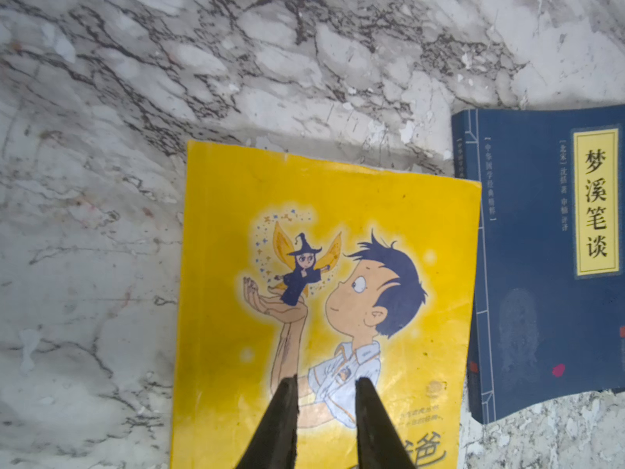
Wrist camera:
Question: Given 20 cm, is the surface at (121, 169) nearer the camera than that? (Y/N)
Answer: Y

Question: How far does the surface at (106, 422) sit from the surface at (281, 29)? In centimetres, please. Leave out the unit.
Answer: 18.6

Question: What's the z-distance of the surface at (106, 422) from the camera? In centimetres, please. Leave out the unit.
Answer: 11.3

